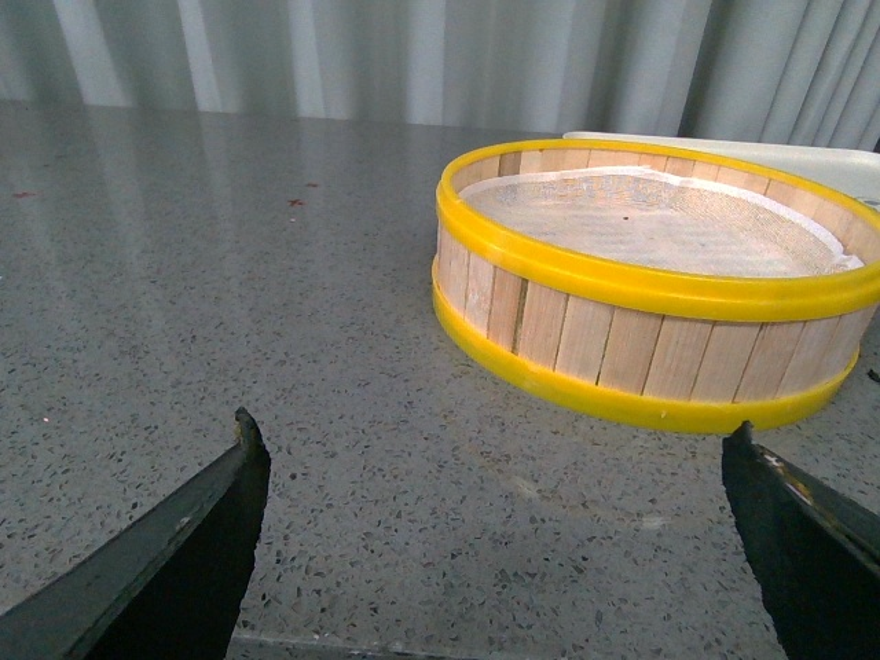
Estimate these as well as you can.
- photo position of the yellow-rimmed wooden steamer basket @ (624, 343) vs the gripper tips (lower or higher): higher
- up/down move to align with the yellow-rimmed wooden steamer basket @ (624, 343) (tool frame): down by 0.037 meters
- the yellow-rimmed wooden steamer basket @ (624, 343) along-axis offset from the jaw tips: 0.103 meters
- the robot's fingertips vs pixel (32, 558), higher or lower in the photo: higher
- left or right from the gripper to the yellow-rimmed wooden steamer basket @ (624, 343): right
